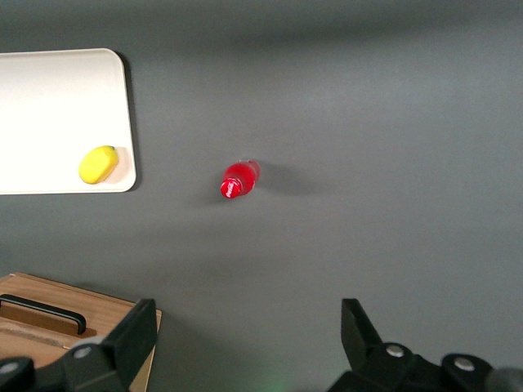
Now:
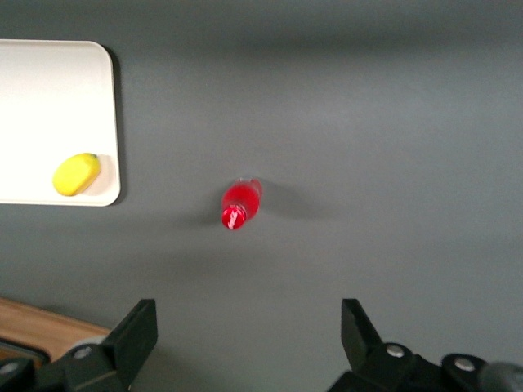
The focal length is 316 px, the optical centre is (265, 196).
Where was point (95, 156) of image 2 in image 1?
[113, 148]
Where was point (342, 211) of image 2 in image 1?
[333, 186]
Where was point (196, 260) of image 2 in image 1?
[205, 236]
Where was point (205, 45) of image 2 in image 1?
[203, 44]
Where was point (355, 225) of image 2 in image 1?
[345, 198]
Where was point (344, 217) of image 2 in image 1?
[335, 191]
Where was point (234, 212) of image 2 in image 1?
[231, 183]
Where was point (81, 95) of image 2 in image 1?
[98, 96]
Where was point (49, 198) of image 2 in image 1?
[76, 187]
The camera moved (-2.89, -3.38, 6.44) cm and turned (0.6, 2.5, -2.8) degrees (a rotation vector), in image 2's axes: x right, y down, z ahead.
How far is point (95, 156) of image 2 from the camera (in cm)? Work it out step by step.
Match in image 1: (113, 148)
Lens distortion: small
Corrected for the turn = (113, 148) rotated by (-0.6, -2.5, 2.8) degrees = (98, 142)
Parallax in y = 142 - 156 = -14 px
Pixels from centre = 142 - 196 = -54 px
Depth = (focal length * move down - pixels from centre * move ahead) / parallax = (316 * (-3.38) - (-54) * 6.44) / (-14) = (-1068.08 - (-347.76)) / (-14) = -720.32 / (-14) = 51.5 cm
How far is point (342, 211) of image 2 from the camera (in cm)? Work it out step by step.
Match in image 1: (333, 186)
Lens distortion: small
Corrected for the turn = (333, 186) rotated by (-0.6, -2.5, 2.8) degrees = (319, 192)
Parallax in x = 319 - 342 = -23 px
Pixels from centre = 319 - 265 = 54 px
Depth = (focal length * move right - pixels from centre * move ahead) / parallax = (316 * (-2.89) - 54 * 6.44) / (-23) = (-913.24 - 347.76) / (-23) = -1261 / (-23) = 54.8 cm
